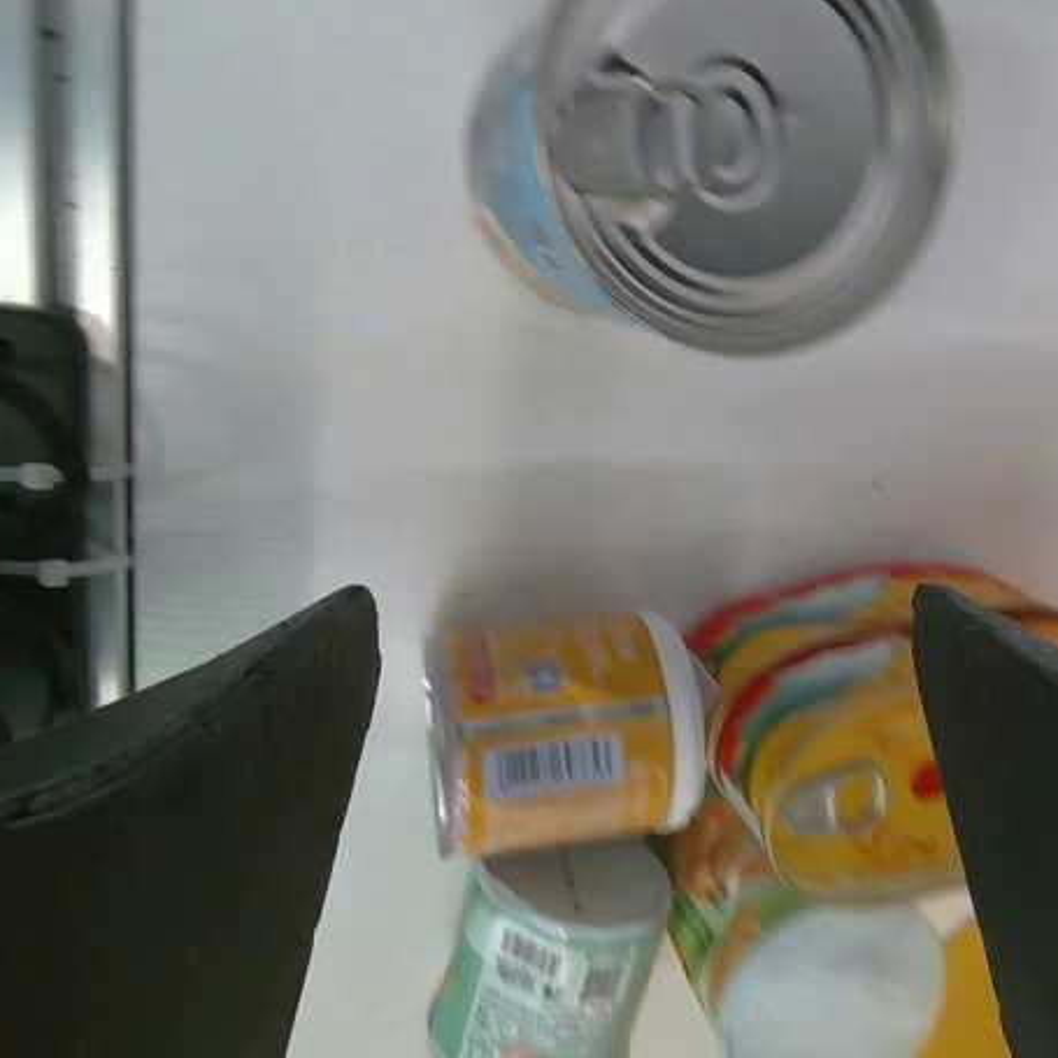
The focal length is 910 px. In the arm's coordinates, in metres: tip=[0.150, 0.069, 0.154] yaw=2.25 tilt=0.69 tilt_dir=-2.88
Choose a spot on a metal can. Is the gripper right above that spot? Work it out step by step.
Metal can: at (708, 152)
Spot straight below the gripper: (497, 451)
Gap right in the image: about 0.026 m
Gap up in the image: about 0.077 m
Image right, in the arm's axes = (cos(yaw), sin(yaw)) = (cos(2.25), sin(2.25)) = (-0.628, 0.778)
Image up, in the arm's axes = (-sin(yaw), cos(yaw)) = (-0.778, -0.628)
Move = gap right * image right + gap up * image up = 0.026 * (-0.628, 0.778) + 0.077 * (-0.778, -0.628) = (-0.076, -0.028) m
Goal = tip + move = (0.150, 0.069) + (-0.076, -0.028) = (0.074, 0.041) m
Length of the move = sqrt((-0.076)^2 + (-0.028)^2) = 0.081 m
Lined up (within 0.02 m)? 0.081 >= 0.02, so no
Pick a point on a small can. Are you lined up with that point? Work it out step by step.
Small can: at (563, 924)
Spot straight below the gripper: (497, 451)
Gap right in the image: about 0.003 m
Gap up in the image: about -0.130 m
Image right, in the arm's axes = (cos(yaw), sin(yaw)) = (cos(2.25), sin(2.25)) = (-0.628, 0.778)
Image up, in the arm's axes = (-sin(yaw), cos(yaw)) = (-0.778, -0.628)
Move = gap right * image right + gap up * image up = 0.003 * (-0.628, 0.778) + (-0.130) * (-0.778, -0.628) = (0.099, 0.084) m
Goal = tip + move = (0.150, 0.069) + (0.099, 0.084) = (0.249, 0.153) m
Length of the move = sqrt(0.099^2 + 0.084^2) = 0.130 m
Lined up (within 0.02 m)? 0.130 >= 0.02, so no
